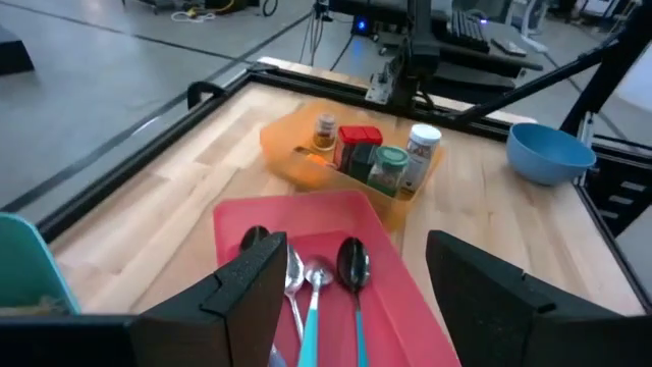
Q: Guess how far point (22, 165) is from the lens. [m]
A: roughly 1.774 meters
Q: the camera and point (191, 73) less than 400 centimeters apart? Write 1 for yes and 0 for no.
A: 1
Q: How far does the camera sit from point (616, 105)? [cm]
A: roughly 353.6 centimeters
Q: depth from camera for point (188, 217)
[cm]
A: roughly 44.4 centimeters
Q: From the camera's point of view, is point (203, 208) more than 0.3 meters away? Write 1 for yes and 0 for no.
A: 1
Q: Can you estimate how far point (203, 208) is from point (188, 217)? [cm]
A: roughly 2.4 centimeters
